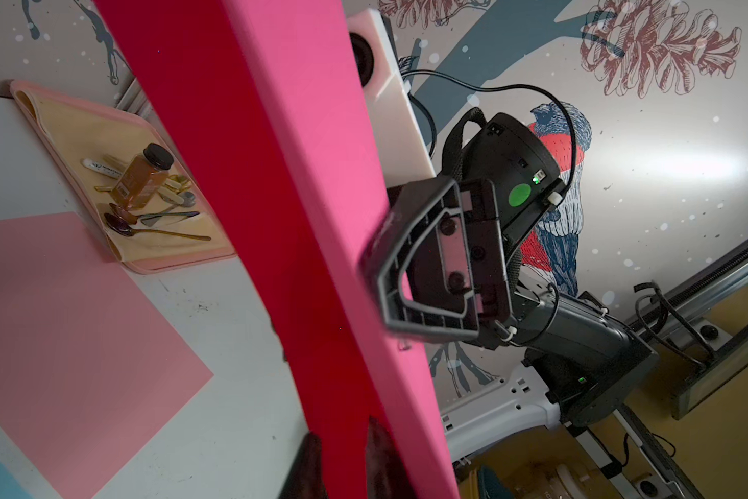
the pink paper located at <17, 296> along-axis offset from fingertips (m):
0.243
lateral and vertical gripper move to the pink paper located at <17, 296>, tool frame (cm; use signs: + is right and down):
-34.8, 12.1
